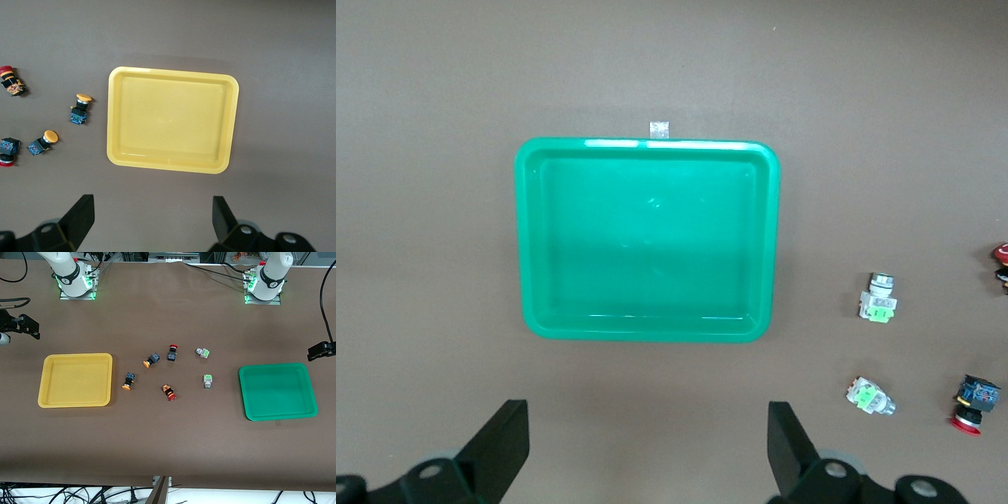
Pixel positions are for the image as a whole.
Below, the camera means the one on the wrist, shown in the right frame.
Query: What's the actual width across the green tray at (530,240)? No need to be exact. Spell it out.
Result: Thirty-three centimetres
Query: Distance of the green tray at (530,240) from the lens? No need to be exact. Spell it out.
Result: Fifty-three centimetres
